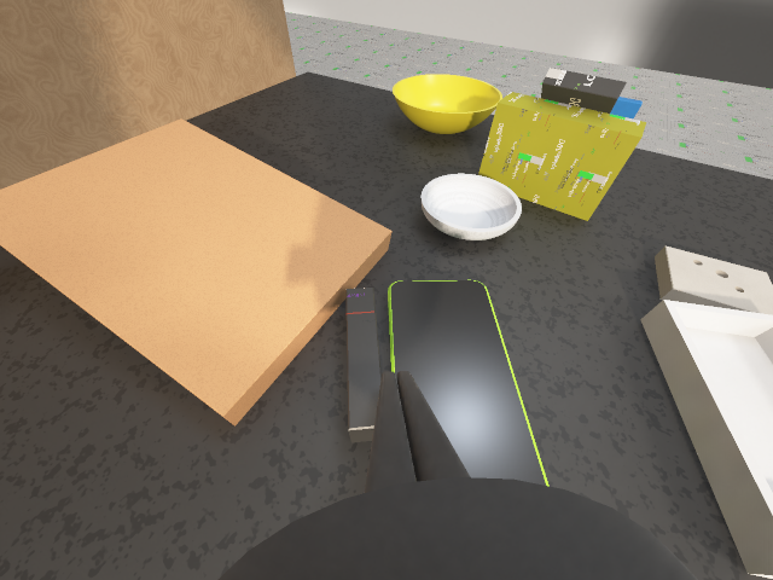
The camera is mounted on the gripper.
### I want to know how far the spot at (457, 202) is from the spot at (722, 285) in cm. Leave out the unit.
21.5

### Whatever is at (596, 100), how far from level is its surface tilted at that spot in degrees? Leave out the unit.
43

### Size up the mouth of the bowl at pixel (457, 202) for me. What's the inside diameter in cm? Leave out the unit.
8.1

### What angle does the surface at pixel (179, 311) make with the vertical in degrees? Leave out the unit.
82

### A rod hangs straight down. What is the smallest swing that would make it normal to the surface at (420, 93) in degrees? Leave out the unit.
51

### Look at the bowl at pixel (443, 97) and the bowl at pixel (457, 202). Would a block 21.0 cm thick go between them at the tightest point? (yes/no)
No.

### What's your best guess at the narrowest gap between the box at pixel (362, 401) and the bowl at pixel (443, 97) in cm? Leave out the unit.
26.7

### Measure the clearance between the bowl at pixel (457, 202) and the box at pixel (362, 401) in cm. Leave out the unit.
9.0

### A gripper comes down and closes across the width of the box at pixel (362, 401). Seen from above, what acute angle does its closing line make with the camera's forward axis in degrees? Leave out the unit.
84

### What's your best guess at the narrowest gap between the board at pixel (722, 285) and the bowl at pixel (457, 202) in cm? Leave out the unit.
11.9

